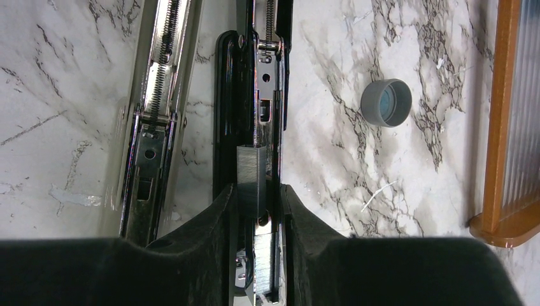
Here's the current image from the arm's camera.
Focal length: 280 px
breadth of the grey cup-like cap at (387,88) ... 0.037m
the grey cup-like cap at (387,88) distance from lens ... 0.199m
